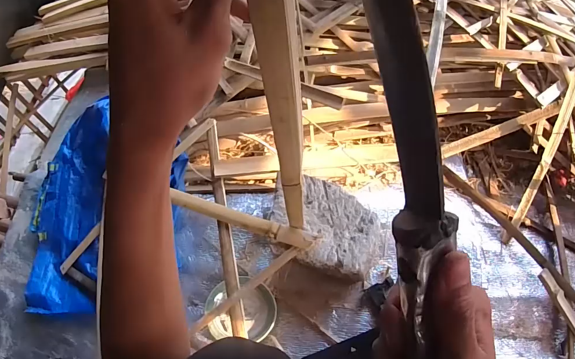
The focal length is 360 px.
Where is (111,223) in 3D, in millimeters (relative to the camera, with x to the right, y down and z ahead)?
(-105, 25, 193)

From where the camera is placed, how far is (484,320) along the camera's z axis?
0.17m

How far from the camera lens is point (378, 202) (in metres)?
0.73

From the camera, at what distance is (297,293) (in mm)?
633

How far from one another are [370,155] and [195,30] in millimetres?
678

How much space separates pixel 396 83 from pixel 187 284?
61.4cm

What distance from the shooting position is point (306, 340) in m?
0.59

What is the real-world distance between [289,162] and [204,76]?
0.738 ft

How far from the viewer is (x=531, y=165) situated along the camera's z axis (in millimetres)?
767

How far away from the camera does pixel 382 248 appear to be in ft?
2.18

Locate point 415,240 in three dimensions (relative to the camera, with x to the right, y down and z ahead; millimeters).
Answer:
(60, 27, 156)

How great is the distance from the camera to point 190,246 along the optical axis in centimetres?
71.0

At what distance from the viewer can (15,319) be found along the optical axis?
2.049 feet

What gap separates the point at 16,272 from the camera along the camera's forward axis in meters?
0.71

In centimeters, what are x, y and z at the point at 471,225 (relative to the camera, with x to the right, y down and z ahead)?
(39.3, 9.2, 68.0)
